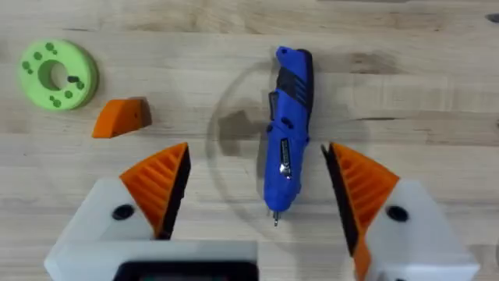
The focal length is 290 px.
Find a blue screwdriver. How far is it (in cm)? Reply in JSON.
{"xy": [288, 128], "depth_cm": 34.2}
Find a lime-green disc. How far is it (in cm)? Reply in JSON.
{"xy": [58, 74], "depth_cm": 37.1}
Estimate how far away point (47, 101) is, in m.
0.36
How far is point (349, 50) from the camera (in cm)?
36.8
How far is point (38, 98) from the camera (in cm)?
35.7
